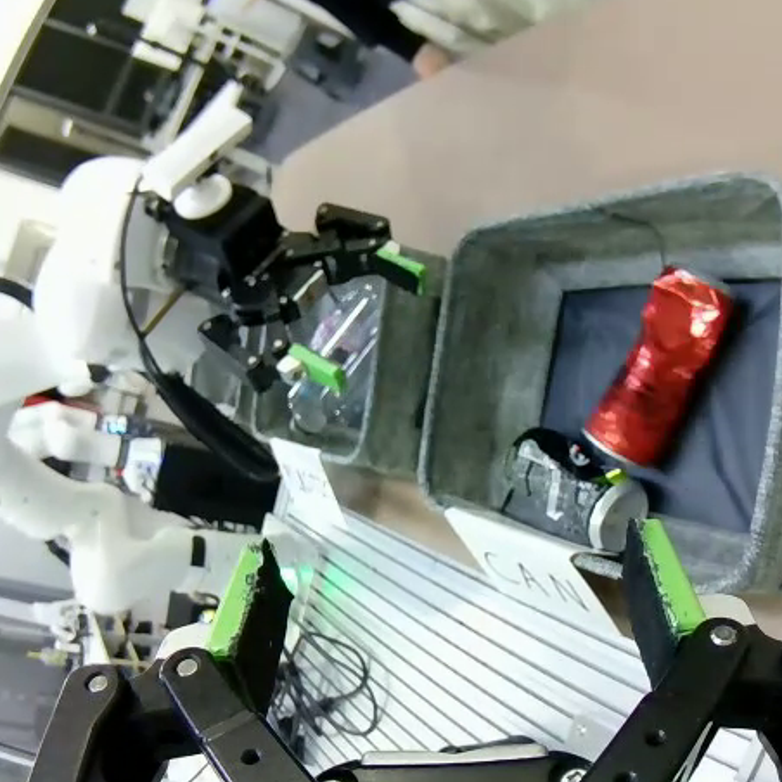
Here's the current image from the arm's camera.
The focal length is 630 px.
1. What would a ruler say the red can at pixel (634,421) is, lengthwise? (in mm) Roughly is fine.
About 129 mm.
